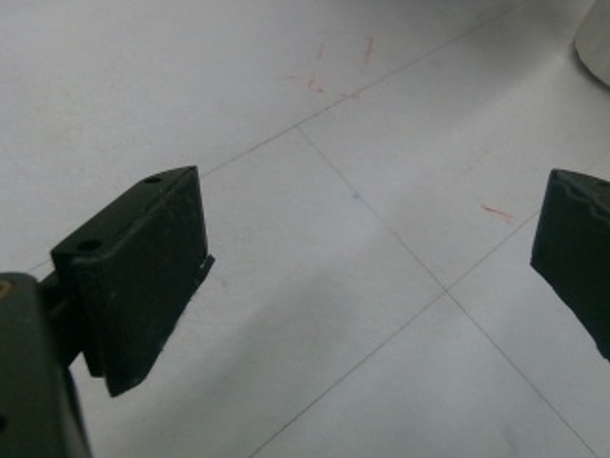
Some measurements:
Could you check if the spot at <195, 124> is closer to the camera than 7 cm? no
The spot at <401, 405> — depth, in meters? The range from the camera to the spot at <401, 405> is 0.130 m.
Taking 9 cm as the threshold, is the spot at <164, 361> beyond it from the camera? yes
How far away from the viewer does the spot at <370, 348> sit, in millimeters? In camera coordinates, the spot at <370, 348> has a depth of 139 mm.
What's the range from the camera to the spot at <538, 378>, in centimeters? The distance from the camera to the spot at <538, 378> is 13.2 cm.
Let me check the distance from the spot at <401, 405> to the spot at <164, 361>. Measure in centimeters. The direct distance between the spot at <401, 405> and the spot at <164, 361> works out to 7.7 cm.
